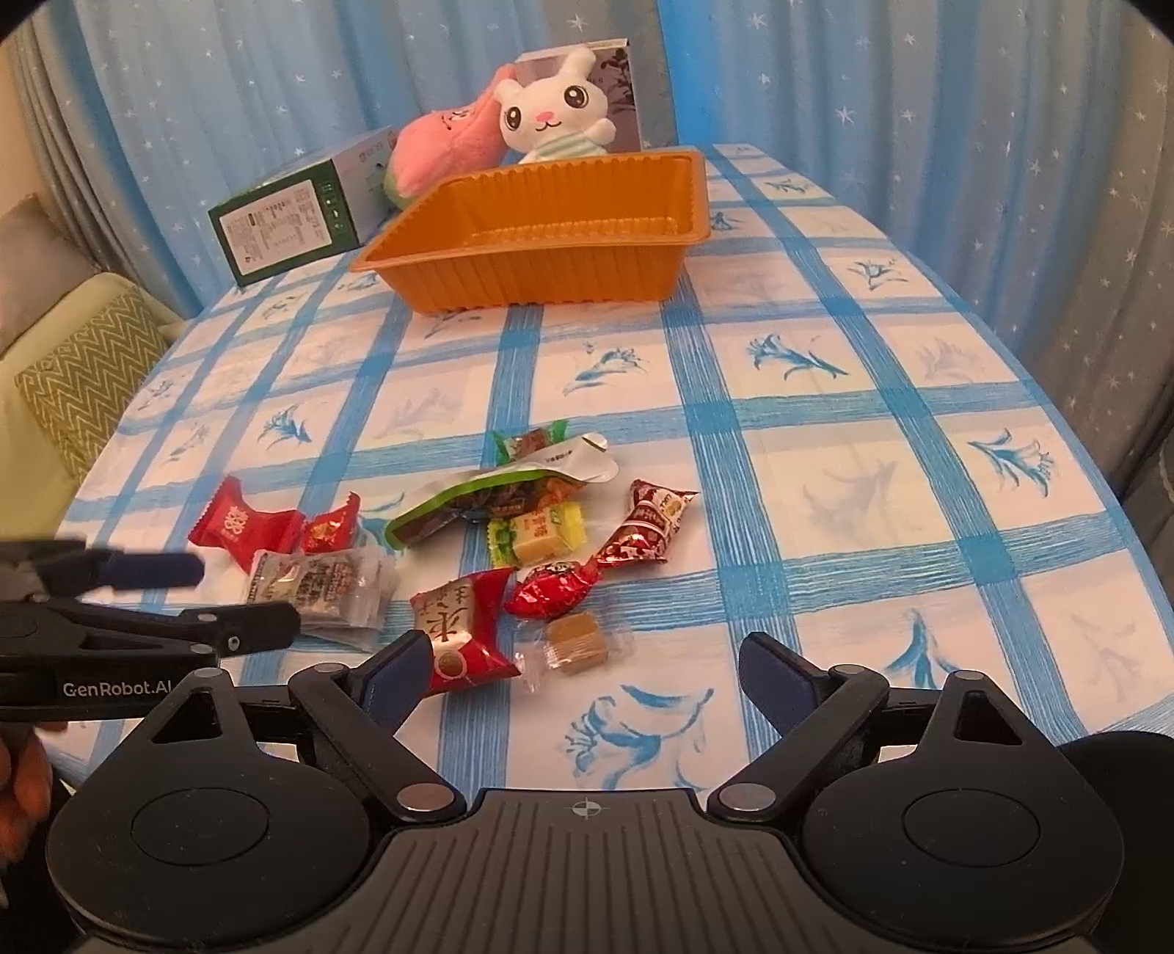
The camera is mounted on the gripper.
Question: With the gripper opened to 60 millimetres, will the small brown candy at (580, 642) fit between the fingers? Write 1 for yes and 0 for no.
Answer: 1

Question: Estimate the camera's range to the pink plush at (447, 147). Use millimetres.
Answer: 553 millimetres

Question: What's the depth of the orange tray at (543, 257) in this frame (millimetres)?
Answer: 349 millimetres

Question: Check which of the green box at (293, 227) and the white rabbit plush at (550, 110) is farther from the camera.
Answer: the green box

